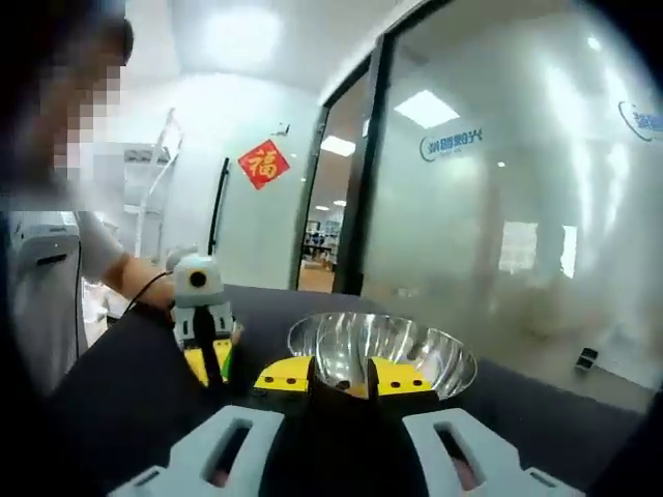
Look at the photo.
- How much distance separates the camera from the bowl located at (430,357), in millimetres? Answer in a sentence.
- Its depth is about 235 millimetres.
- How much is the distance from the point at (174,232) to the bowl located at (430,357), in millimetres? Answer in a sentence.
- That's roughly 2038 millimetres.
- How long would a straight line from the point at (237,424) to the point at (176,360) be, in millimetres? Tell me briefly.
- Around 260 millimetres, point to point.
